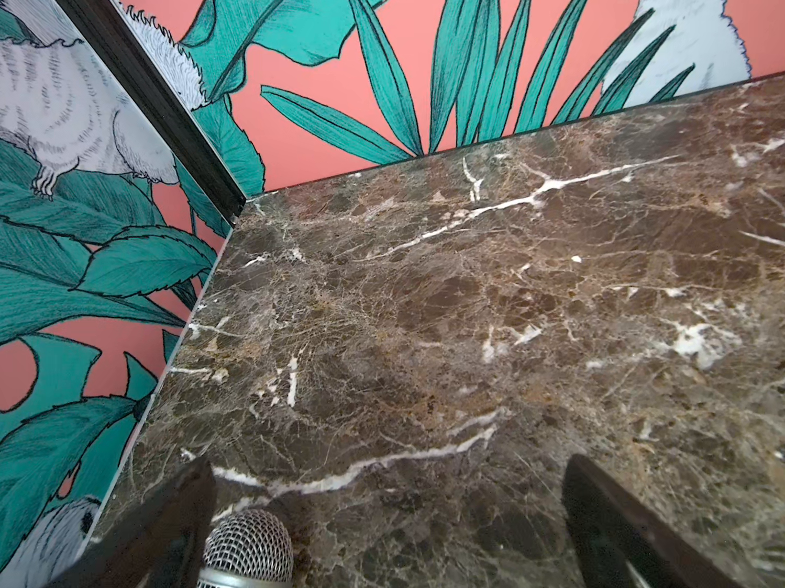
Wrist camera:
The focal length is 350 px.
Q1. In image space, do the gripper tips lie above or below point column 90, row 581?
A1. above

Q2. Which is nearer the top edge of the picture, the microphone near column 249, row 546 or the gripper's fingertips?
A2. the gripper's fingertips

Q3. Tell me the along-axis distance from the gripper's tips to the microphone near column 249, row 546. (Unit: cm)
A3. 3.8

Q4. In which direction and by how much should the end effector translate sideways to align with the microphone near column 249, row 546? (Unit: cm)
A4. 6.7 to the left

